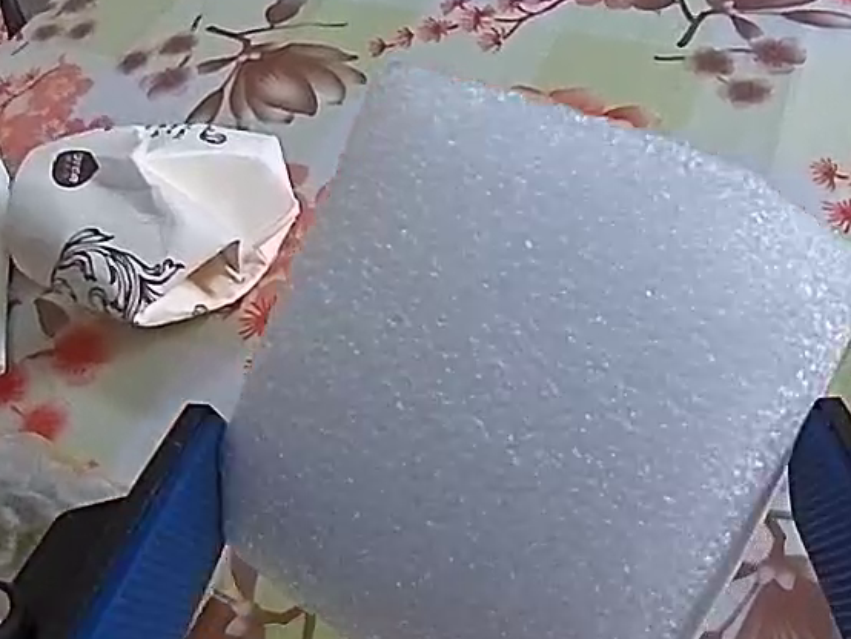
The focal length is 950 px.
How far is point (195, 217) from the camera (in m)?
0.244
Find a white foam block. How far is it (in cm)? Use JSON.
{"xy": [549, 350], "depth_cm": 10.3}
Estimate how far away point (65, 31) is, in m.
0.387
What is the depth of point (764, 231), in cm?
10.4
